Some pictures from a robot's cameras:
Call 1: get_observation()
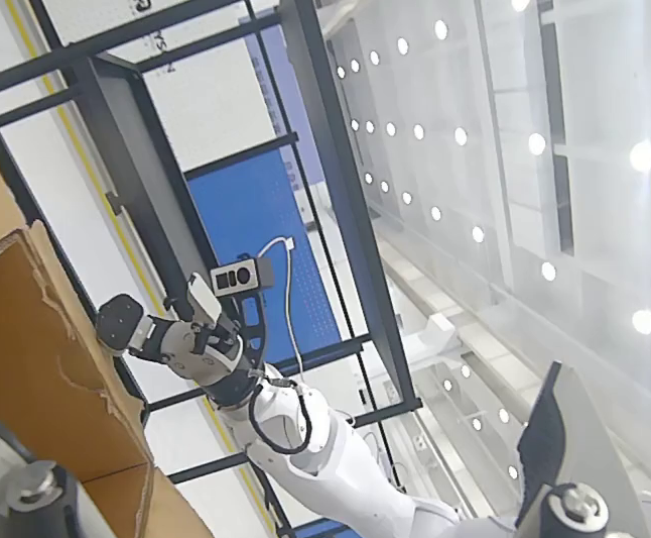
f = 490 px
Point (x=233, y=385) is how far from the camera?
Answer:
About 0.47 meters
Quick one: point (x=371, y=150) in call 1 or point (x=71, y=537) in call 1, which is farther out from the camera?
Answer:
Point (x=371, y=150) in call 1
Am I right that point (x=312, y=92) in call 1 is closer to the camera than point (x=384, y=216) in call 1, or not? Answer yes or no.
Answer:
Yes
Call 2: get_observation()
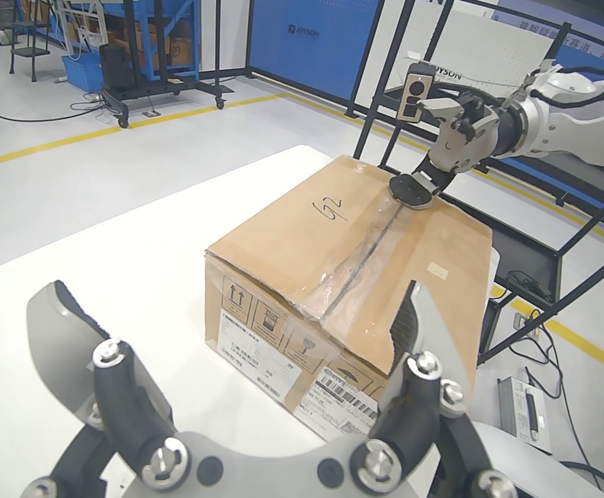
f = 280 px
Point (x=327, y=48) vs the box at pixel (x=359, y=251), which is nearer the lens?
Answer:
The box at pixel (x=359, y=251)
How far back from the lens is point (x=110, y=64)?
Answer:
About 2.02 meters
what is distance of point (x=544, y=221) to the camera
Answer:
About 2.34 meters
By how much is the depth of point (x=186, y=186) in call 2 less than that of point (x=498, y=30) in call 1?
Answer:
3.54 meters
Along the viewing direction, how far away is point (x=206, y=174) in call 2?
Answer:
About 1.82 meters
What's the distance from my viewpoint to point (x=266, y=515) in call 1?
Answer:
About 3.48 meters
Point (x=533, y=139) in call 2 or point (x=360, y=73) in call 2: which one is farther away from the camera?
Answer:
Point (x=360, y=73) in call 2
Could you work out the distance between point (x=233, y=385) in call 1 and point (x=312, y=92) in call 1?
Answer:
About 0.59 meters
